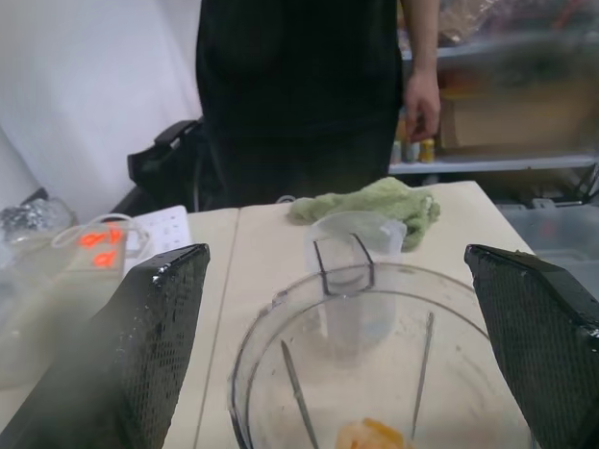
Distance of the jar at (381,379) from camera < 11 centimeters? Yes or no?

no

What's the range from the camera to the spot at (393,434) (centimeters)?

25.8

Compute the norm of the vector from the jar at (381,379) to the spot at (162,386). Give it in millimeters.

233

